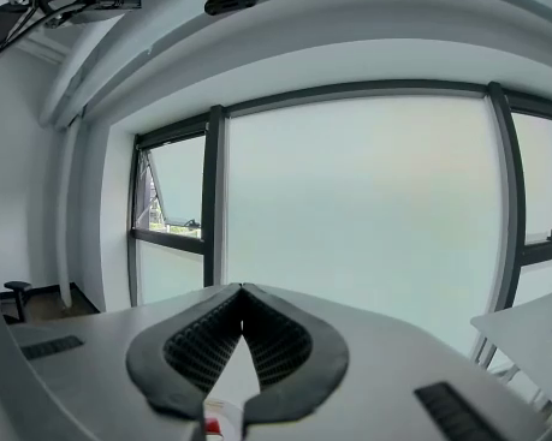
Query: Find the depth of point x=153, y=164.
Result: 1.271m
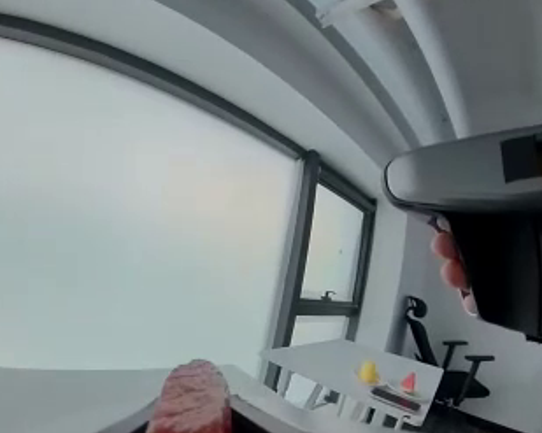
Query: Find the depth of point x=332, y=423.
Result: 0.505m
